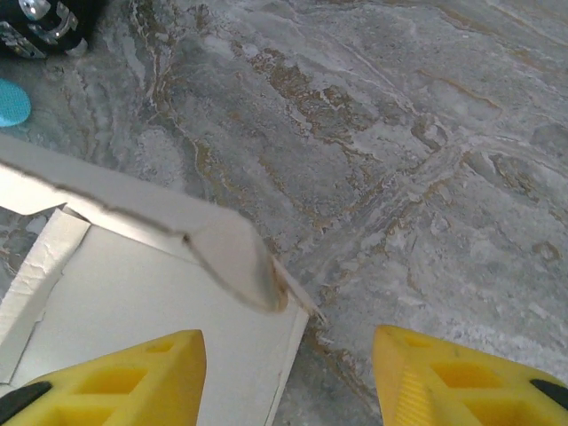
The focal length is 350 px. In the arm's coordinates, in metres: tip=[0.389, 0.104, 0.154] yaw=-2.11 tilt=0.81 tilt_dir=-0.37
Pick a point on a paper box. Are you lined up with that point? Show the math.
Paper box: pixel (135, 262)
Going straight down, the gripper lands at: (325, 341)
Offset right in the picture ≈ -0.141 m
Offset up in the picture ≈ 0.058 m
Picture right, in the arm's axes = (cos(yaw), sin(yaw)) = (cos(-2.11), sin(-2.11)) = (-0.513, -0.858)
Picture up, in the arm's axes = (-sin(yaw), cos(yaw)) = (0.858, -0.513)
Move = offset right * picture right + offset up * picture up = -0.141 * (-0.513, -0.858) + 0.058 * (0.858, -0.513) = (0.122, 0.091) m
Goal = tip + move = (0.389, 0.104) + (0.122, 0.091) = (0.511, 0.195) m
Length of the move = sqrt(0.122^2 + 0.091^2) = 0.152 m
Lined up (within 0.02 m)? 0.152 >= 0.02, so no
